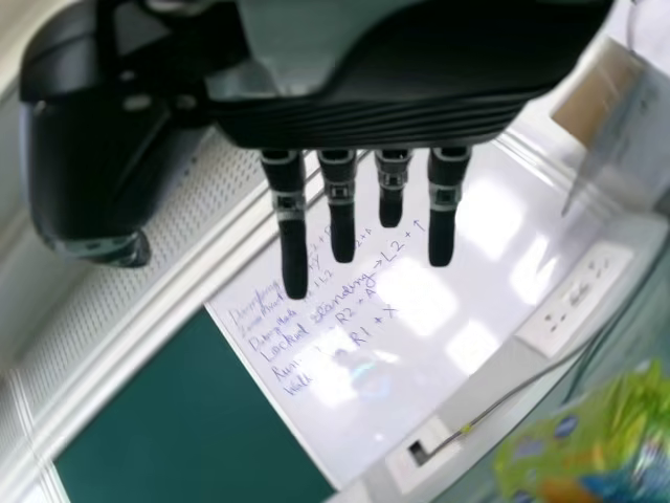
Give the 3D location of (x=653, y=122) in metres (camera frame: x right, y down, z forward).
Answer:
(0.391, -0.169, 0.428)

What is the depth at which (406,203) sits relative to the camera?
0.741 meters

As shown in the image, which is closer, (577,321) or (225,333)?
(577,321)

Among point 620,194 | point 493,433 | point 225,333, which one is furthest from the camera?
point 225,333

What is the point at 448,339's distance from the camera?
24.77 inches

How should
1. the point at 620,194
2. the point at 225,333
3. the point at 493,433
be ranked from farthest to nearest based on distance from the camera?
1. the point at 225,333
2. the point at 620,194
3. the point at 493,433

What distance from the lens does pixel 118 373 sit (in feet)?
2.544

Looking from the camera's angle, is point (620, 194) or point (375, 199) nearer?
point (620, 194)

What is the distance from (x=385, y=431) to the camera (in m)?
0.598

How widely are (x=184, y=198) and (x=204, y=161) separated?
0.110 metres

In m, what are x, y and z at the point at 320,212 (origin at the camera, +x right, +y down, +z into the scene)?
(-0.089, -0.071, 0.793)

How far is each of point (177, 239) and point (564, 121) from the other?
0.855 m

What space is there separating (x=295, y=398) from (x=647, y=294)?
23.28 inches

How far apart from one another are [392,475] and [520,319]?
318 millimetres

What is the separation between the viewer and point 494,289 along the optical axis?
2.087 ft

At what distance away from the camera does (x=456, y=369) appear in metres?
0.605

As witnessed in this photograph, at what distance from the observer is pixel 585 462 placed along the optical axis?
0.407ft

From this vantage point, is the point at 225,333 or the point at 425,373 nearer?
the point at 425,373

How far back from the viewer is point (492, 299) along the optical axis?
2.073 ft

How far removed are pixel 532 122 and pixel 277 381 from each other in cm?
70.1

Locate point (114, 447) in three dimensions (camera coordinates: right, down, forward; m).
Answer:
(-0.568, 0.458, 0.715)

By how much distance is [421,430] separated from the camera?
553 millimetres

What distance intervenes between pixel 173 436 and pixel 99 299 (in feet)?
1.404
